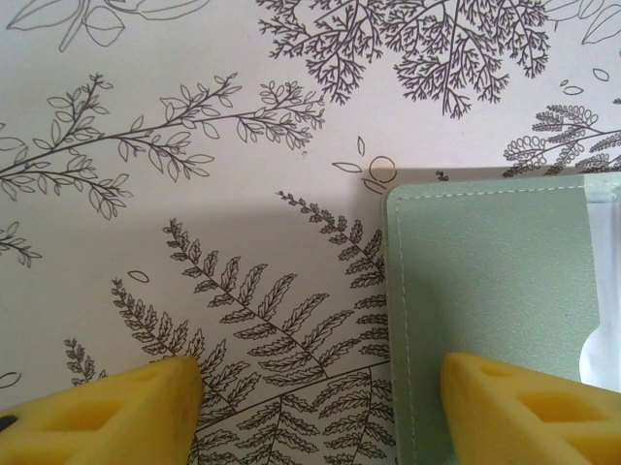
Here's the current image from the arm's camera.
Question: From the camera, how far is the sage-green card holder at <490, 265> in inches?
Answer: 3.8 inches, roughly.

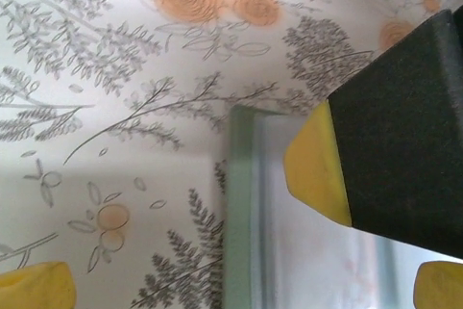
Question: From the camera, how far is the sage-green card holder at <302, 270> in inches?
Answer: 6.8 inches, roughly.

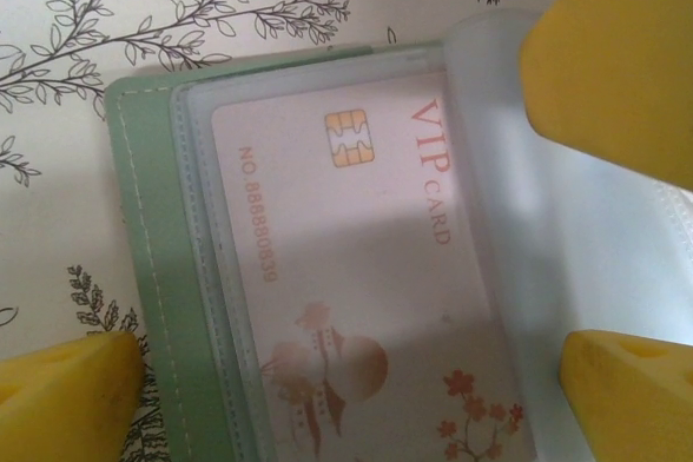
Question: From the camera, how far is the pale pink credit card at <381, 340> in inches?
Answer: 3.6 inches, roughly.

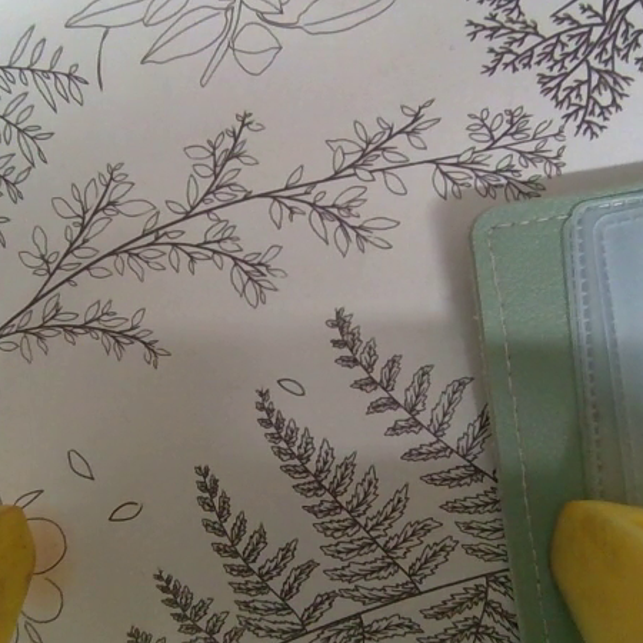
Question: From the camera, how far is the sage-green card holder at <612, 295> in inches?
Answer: 3.6 inches, roughly.

